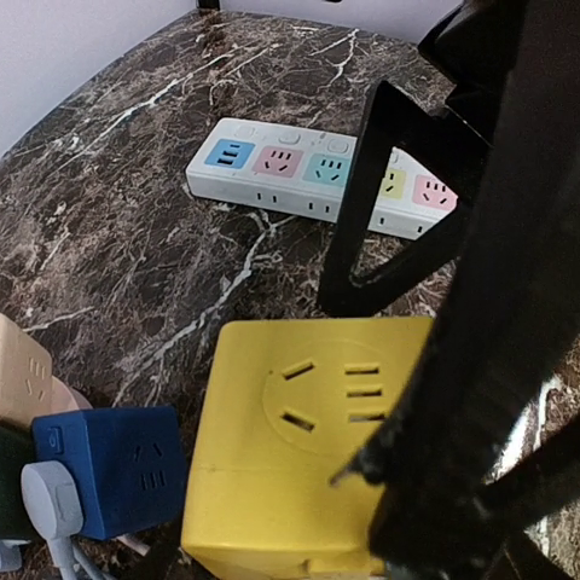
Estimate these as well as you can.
Q1. Leaving out the nearer of the yellow cube at (300, 389) and the blue adapter to the camera, is the yellow cube at (300, 389) the one left?
A1. no

Q2. If the right half of the photo were blacked out, could you still see the blue adapter?
A2. yes

Q3. Are both of these false from the camera's view: 'the blue adapter is left of the gripper' and 'the gripper is right of the blue adapter'?
A3. no

Q4. Approaching the yellow cube at (300, 389) to sweep it over to the beige cube at (7, 367): come at it from the left or right, in camera terms?
A4. right

Q5. With only the camera's flash lighting them and equally reflective surfaces, which should I tell someone will look dimmer, the yellow cube at (300, 389) or the beige cube at (7, 367)?
A5. the beige cube

Q6. From which side should air be blown at the beige cube at (7, 367) to move it toward the photo's middle, right or left?
A6. left

